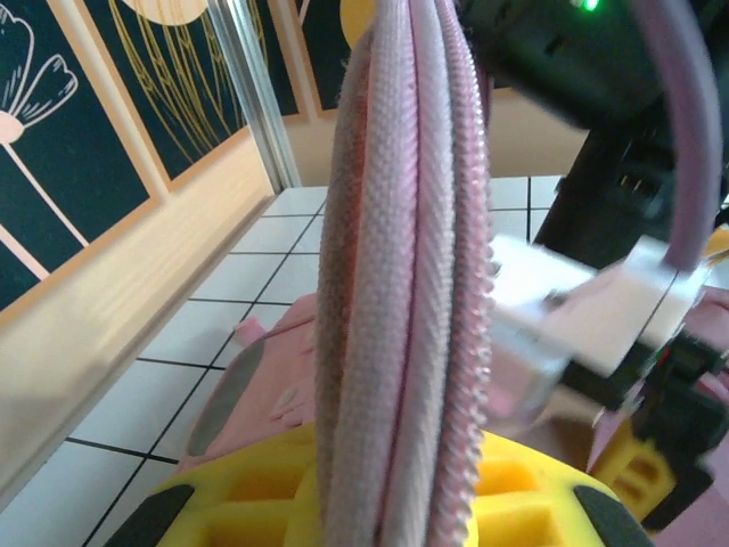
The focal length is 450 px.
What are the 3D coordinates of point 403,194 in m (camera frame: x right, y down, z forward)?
(0.005, -0.009, 0.052)

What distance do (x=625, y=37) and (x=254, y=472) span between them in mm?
154

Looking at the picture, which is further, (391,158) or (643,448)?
(643,448)

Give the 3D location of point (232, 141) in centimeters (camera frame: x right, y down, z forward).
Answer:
(-20.4, -21.2, 70.9)

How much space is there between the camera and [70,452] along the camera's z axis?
40.0cm

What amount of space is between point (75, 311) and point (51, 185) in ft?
0.43

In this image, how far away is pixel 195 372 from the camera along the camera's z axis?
454 millimetres

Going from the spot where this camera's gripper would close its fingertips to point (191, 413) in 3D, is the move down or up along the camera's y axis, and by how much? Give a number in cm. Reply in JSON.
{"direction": "down", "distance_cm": 9.1}

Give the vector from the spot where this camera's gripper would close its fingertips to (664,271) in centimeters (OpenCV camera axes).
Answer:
(7.3, -3.5, 1.6)

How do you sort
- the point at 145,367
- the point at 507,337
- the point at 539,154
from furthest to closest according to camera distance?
the point at 539,154 → the point at 145,367 → the point at 507,337

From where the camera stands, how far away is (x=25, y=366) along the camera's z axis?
418 mm

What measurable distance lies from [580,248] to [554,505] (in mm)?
137

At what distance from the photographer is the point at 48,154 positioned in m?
0.44

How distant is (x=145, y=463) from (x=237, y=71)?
1.907ft

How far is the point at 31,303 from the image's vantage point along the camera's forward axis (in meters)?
0.42

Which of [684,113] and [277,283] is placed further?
[277,283]

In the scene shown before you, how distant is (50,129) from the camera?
0.44m

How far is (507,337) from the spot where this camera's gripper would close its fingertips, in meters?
0.05

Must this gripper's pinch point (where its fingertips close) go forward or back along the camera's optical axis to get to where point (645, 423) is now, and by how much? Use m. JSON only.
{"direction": "forward", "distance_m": 0.064}

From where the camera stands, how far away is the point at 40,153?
434 millimetres

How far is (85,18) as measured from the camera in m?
0.48

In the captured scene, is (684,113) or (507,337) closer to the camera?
(684,113)

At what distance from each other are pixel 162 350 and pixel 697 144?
505mm

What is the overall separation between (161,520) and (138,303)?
0.54 metres

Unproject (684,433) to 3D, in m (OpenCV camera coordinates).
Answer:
(0.110, 0.054, 0.153)

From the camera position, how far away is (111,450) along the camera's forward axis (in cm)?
39.4

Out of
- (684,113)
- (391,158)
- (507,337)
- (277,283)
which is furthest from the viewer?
(277,283)
